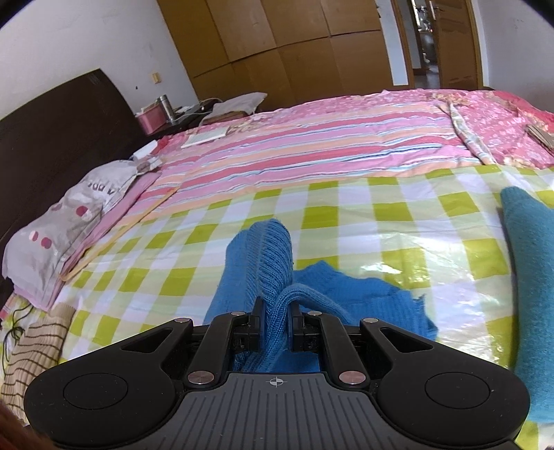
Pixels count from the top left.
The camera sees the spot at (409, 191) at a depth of 38.5 centimeters.
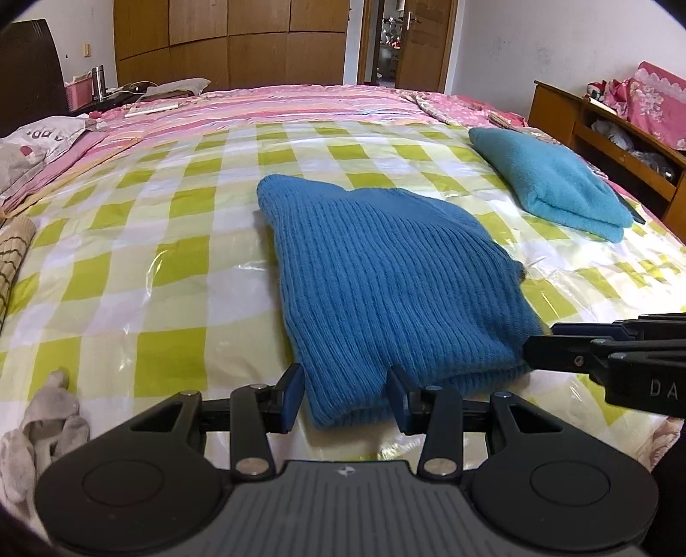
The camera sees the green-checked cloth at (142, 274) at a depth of 24.7 centimeters.
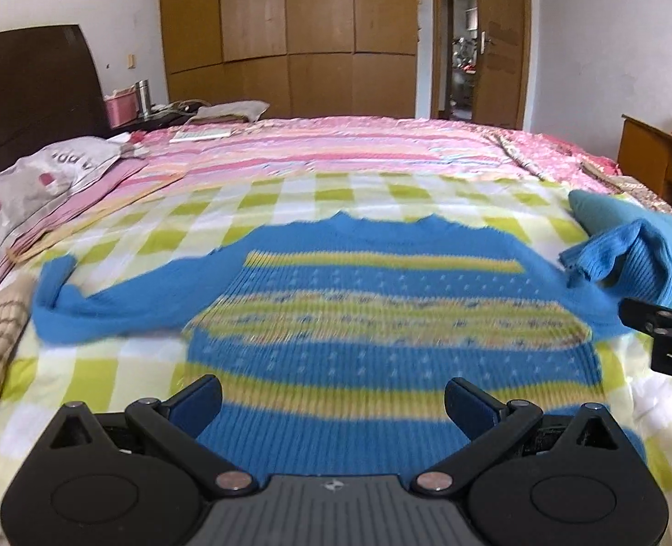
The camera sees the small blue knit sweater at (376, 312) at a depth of 27.9 centimeters.
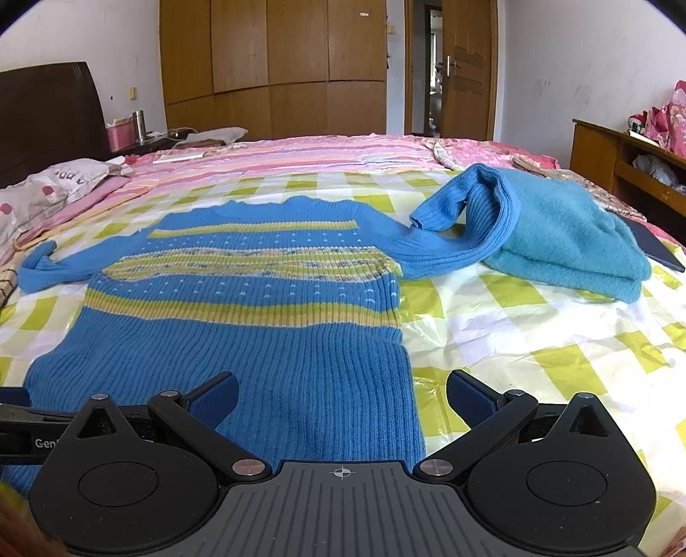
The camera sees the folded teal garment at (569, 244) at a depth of 26.5 centimeters.
